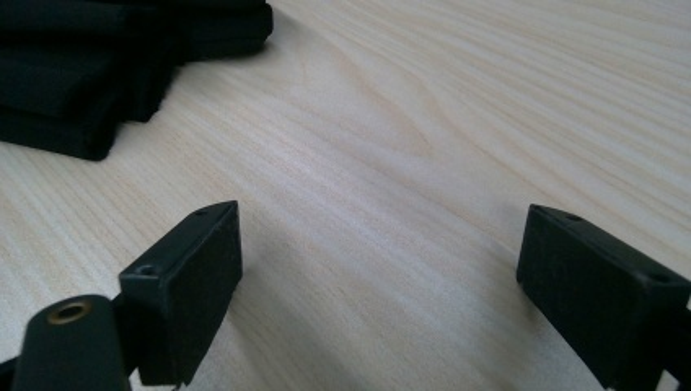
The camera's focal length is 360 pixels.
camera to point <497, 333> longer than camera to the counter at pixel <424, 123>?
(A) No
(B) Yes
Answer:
A
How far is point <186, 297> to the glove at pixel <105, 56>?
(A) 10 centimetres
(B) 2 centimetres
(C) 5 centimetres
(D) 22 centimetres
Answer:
A
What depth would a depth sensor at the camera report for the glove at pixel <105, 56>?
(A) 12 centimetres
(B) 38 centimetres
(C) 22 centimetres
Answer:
A
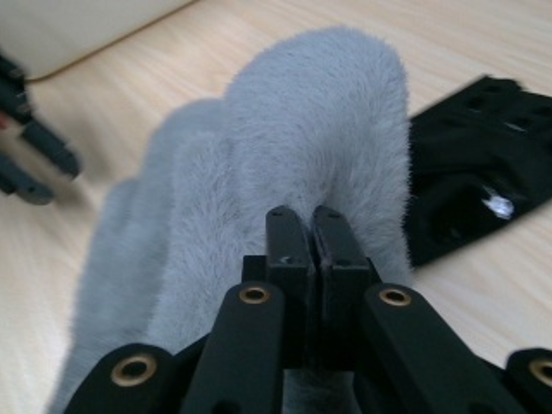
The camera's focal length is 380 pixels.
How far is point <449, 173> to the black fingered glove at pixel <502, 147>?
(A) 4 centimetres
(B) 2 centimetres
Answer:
A
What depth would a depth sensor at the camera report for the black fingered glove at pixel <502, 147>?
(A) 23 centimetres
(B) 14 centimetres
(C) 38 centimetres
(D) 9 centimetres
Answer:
A
